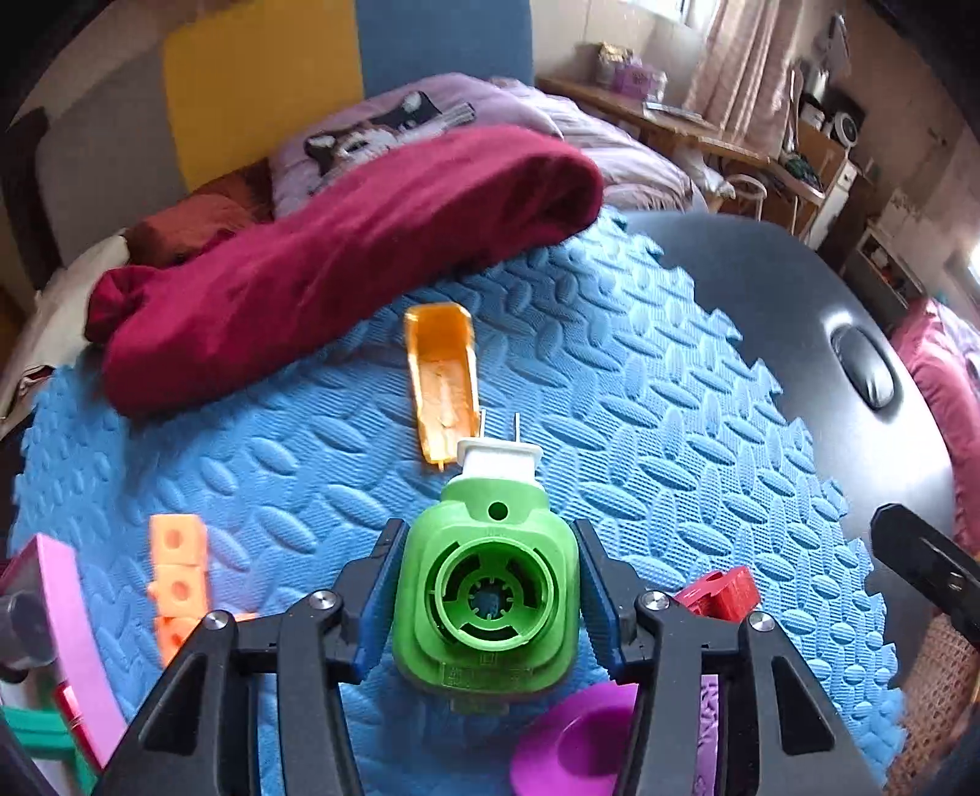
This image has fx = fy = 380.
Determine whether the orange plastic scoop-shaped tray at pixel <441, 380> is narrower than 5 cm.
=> Yes.
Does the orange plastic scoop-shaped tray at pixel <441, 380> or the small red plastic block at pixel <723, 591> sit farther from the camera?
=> The orange plastic scoop-shaped tray.
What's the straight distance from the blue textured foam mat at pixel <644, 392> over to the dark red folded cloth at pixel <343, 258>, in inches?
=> 6.4 in.
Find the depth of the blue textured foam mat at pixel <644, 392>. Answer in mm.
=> 177 mm.
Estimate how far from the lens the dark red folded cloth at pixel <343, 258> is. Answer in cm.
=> 15.8 cm.
